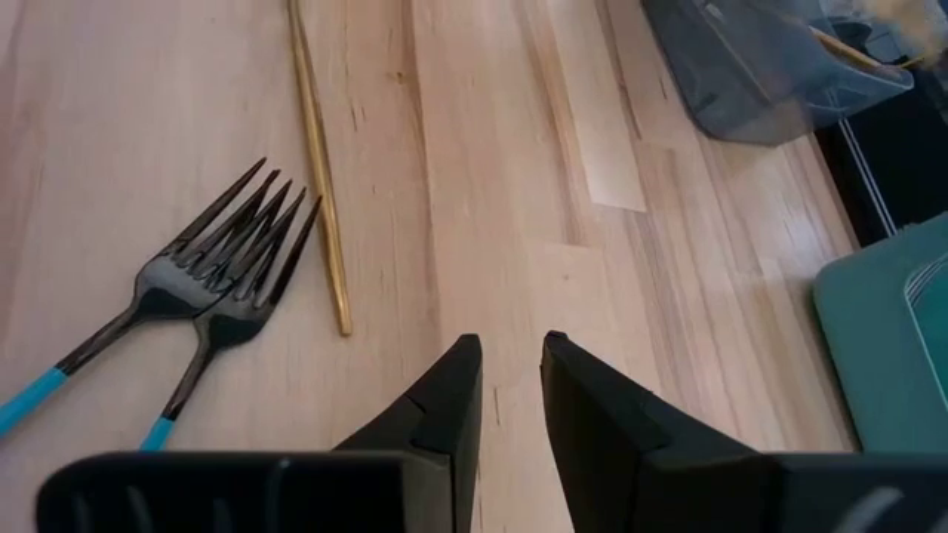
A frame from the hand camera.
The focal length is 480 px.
Input: If the items were listed from top to bottom as they appear in the image, would the long gold handle at (x=298, y=34) come before the light blue handle at (x=159, y=427)?
Output: Yes
Input: Suppose the picture is rotated 360 degrees. Which side of the gripper would the light blue handle at (x=159, y=427) then be on, left or right?
Output: Left
Input: For someone facing the lens head-on, which arm, right or left, would have to reach across their body to touch the long gold handle at (x=298, y=34)?
Output: Left
Input: To centre the light blue handle at (x=159, y=427), which direction would be productive to pan, left or right?
Output: Left
Input: Does `assert z(the long gold handle at (x=298, y=34)) >= z(the light blue handle at (x=159, y=427))` pass, with z the distance along the camera's optical axis?
Output: Yes
